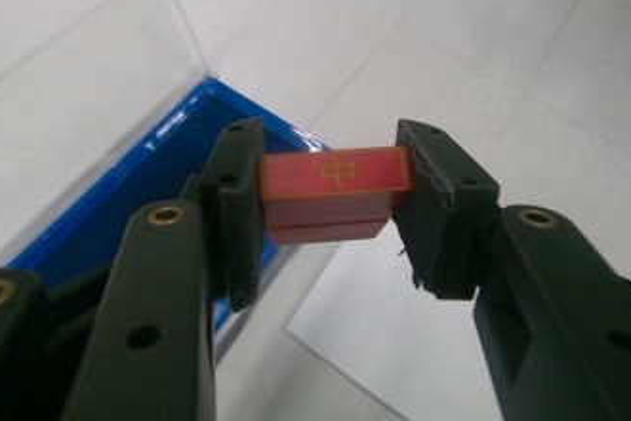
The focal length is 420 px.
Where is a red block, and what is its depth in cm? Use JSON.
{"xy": [332, 191], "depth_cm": 9.6}
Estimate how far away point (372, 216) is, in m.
0.110
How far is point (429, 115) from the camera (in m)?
0.238
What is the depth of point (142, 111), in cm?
21.9
